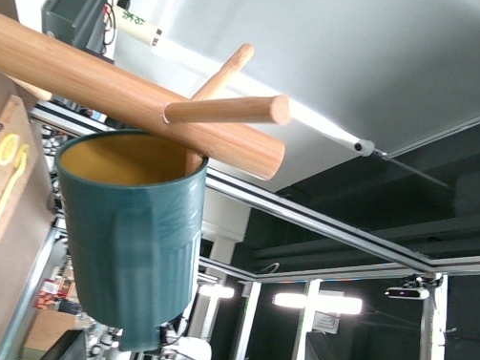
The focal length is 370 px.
camera-to-cup @ x=130, y=238 distance: 17.1 centimeters.
the cup @ x=130, y=238 L/R of the jaws: Left.
vertical aim offset for the cup @ x=130, y=238, gripper frame: 4.3 centimeters up.
